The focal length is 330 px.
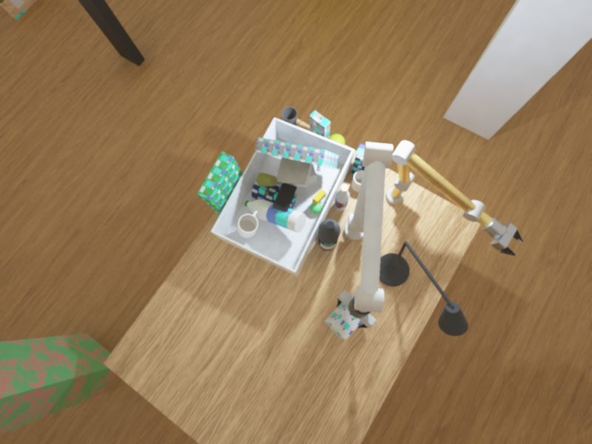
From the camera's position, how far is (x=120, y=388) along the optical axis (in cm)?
199.8

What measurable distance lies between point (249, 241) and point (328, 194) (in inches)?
17.37

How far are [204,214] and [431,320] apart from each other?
63.93 inches

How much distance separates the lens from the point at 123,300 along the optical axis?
2138 millimetres

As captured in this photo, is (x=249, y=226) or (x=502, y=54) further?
(x=502, y=54)

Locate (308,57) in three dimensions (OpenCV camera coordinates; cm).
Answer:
(10.1, -128.4, 254.9)

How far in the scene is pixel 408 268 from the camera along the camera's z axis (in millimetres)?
1448

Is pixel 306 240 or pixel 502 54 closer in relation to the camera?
pixel 306 240

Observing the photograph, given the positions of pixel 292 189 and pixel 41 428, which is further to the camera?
pixel 41 428

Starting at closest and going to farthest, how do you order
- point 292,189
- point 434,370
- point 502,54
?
point 292,189
point 502,54
point 434,370

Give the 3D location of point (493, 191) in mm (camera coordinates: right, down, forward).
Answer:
(1321, -205, 2181)

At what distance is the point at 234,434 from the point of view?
4.378ft

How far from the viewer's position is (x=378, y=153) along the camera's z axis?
1.00 metres

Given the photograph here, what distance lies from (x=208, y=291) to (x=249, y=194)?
0.49 meters

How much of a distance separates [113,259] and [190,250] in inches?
39.43

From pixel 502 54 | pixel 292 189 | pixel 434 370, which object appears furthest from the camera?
pixel 434 370

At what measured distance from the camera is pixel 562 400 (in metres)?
1.84

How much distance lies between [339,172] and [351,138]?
2.766ft

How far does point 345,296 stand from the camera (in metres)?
1.19

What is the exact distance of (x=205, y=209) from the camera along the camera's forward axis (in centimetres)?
227.1

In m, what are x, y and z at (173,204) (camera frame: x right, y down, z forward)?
(-0.860, -0.122, 2.294)

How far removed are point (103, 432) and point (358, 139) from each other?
246.7 centimetres

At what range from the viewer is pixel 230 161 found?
131.7cm
